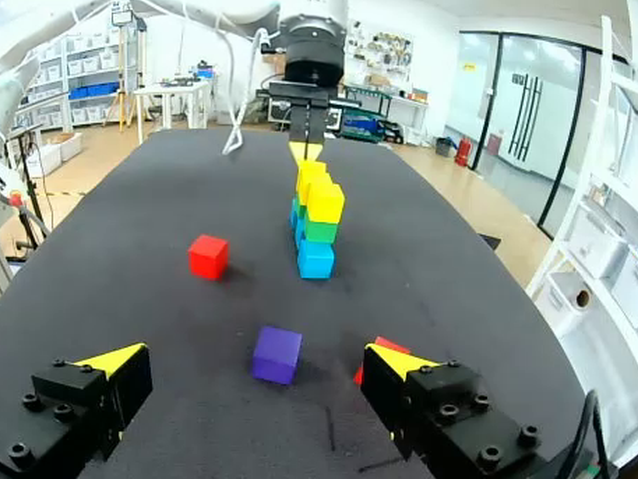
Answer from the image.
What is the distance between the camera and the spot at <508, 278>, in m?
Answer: approximately 0.367 meters
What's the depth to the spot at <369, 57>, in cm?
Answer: approximately 392.5 centimeters
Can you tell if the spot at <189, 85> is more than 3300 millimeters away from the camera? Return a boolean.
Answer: false
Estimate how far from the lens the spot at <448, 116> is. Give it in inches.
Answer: approximately 179.6 inches
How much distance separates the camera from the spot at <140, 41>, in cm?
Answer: approximately 319.6 centimeters
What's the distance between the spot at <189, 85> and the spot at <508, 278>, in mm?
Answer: approximately 2779 millimeters
